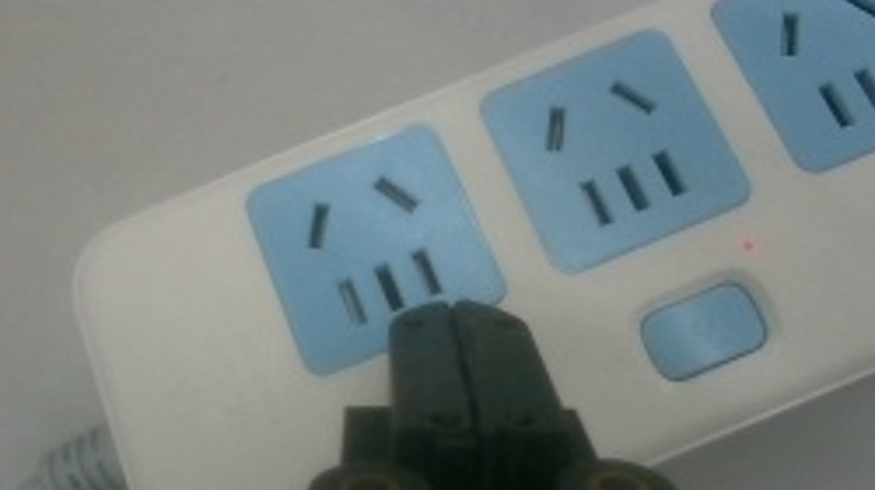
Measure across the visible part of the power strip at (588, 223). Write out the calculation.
Actual size ≈ 6.8 cm
Opposite edges: (521, 57), (680, 449)
Size in the image = √((680 − 521)² + (449 − 57)²) = 423 px
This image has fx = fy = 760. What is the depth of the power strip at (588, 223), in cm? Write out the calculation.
Distance from the camera = focal length × actual size ÷ size in the image = 760 × 6.8 ÷ 423 = 12.2 cm
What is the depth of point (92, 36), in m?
0.169
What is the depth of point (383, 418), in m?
0.086
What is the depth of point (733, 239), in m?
0.118
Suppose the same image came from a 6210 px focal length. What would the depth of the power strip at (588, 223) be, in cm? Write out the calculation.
Distance from the camera = focal length × actual size ÷ size in the image = 6210 × 6.8 ÷ 423 = 99.8 cm
